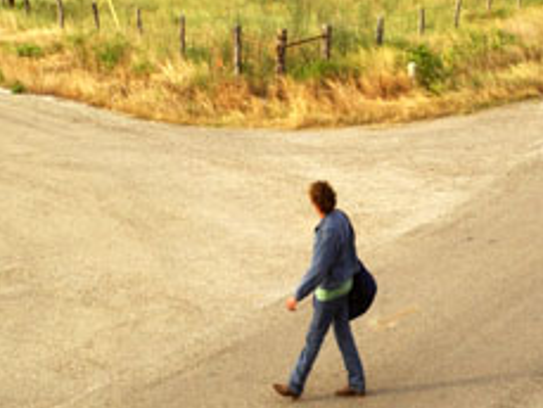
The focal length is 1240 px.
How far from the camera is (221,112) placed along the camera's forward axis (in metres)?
20.1

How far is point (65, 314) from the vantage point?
36.8 feet

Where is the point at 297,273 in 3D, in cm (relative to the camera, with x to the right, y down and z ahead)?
(27, 68, 1208)

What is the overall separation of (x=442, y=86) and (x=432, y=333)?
36.7ft

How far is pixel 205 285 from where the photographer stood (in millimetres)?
11849

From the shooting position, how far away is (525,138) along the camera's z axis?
18.0 meters

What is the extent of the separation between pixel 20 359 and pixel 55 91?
42.6 ft

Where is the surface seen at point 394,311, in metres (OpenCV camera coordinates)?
(1.09, 0.95, 10.83)

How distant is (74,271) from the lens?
12.5 meters

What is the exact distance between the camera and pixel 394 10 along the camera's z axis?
31.4 meters

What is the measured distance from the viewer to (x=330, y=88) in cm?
2046

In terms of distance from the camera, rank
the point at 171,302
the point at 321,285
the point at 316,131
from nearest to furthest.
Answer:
the point at 321,285, the point at 171,302, the point at 316,131

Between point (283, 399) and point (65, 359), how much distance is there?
6.81ft

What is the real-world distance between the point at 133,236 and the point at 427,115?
24.6 feet

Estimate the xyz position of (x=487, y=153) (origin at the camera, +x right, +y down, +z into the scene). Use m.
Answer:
(3.03, -0.71, 17.14)

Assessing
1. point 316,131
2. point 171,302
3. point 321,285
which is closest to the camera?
point 321,285

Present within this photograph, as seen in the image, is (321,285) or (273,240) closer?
(321,285)

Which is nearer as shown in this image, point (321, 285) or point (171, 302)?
point (321, 285)

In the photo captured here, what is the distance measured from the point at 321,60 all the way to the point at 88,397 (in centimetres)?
1302

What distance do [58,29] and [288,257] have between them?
49.6 feet

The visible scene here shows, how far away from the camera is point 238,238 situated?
13460 mm

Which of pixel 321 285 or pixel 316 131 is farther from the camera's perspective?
pixel 316 131

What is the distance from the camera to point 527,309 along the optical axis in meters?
10.7
